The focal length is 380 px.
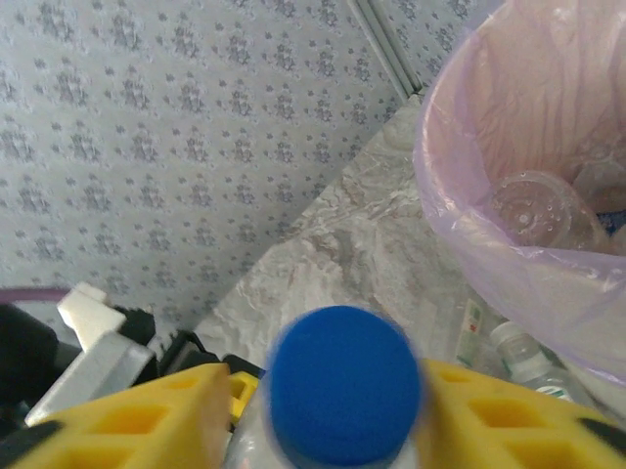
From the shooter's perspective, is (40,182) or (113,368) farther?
(40,182)

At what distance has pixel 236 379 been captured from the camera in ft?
0.70

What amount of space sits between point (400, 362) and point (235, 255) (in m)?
0.76

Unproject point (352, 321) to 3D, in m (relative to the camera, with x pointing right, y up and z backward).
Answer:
(0.008, -0.018, -0.078)

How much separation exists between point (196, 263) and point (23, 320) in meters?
0.57

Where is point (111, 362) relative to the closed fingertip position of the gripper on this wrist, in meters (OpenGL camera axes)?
(-0.085, -0.018, -0.064)

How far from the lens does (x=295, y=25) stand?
67.4cm

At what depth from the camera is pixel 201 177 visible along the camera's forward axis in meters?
0.71

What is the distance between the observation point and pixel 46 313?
663 mm

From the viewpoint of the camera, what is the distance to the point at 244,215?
78.3 centimetres

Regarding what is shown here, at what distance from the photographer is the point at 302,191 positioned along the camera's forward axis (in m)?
0.82

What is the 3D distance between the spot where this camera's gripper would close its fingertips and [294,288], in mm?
579

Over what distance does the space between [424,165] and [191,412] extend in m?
0.18

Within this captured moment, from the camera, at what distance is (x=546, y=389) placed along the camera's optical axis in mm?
328

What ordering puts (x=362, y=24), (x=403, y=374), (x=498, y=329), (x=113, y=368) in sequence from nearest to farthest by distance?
1. (x=403, y=374)
2. (x=113, y=368)
3. (x=498, y=329)
4. (x=362, y=24)

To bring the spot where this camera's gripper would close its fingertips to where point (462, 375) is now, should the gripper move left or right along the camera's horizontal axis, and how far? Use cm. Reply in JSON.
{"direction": "right", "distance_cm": 3.0}

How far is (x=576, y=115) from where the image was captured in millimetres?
311

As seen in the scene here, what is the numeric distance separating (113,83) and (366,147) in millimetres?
461

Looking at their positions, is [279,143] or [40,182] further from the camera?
[279,143]

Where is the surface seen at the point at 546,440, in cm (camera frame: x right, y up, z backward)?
(3.5, -3.1, -5.7)

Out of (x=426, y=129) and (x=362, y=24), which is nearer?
(x=426, y=129)

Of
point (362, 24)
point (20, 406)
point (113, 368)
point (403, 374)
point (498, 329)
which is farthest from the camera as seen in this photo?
point (362, 24)

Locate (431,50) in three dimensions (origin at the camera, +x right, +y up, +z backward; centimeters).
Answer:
(21.6, 33.9, -69.6)

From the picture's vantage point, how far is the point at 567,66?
280 millimetres

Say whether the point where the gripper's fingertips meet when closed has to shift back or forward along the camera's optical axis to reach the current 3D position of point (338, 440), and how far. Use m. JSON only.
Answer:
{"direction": "back", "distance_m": 0.031}

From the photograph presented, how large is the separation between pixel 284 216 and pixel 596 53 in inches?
24.39
